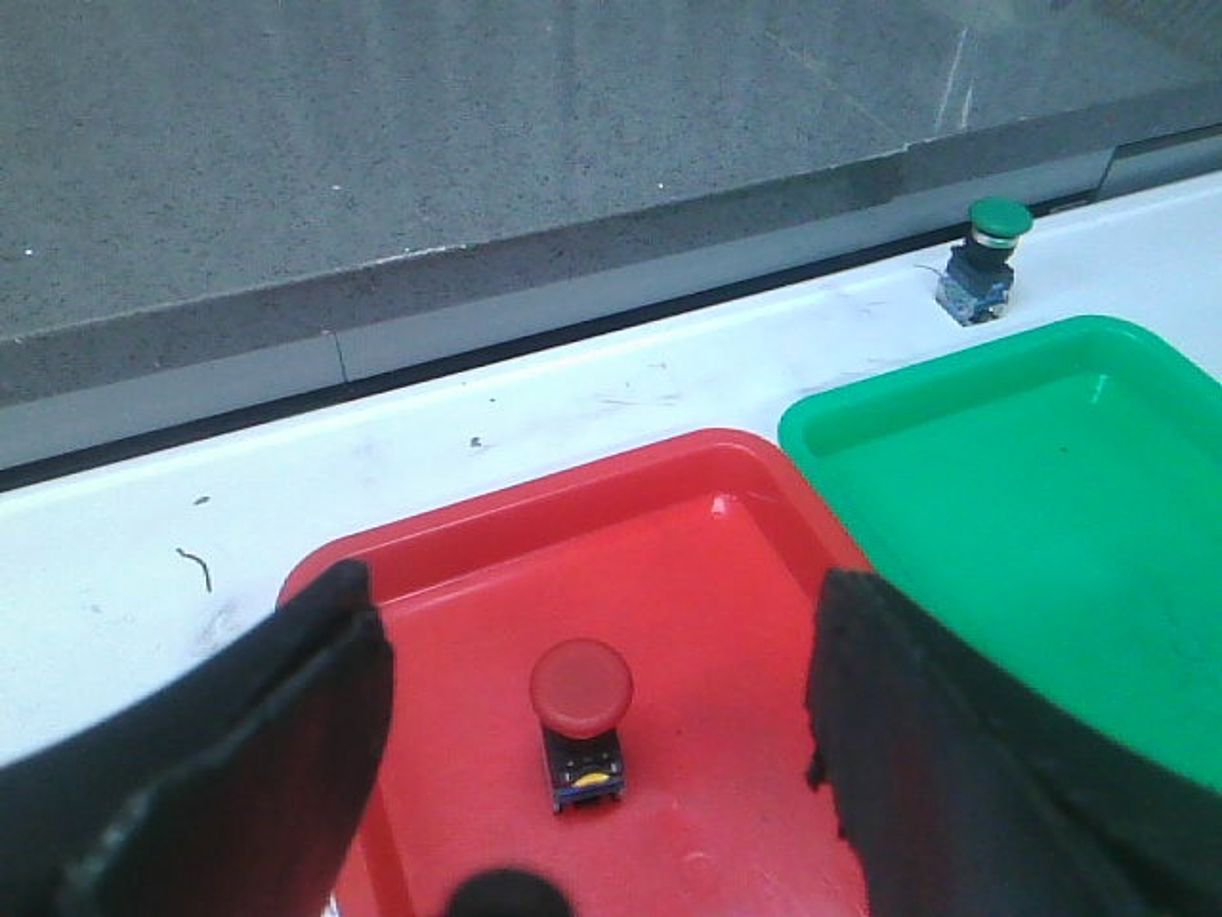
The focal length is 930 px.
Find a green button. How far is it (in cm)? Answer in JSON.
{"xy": [999, 218], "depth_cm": 58.5}
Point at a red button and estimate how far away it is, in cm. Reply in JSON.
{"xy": [579, 679], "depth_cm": 34.5}
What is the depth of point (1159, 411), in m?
0.563
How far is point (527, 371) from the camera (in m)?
0.582
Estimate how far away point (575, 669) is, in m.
0.348
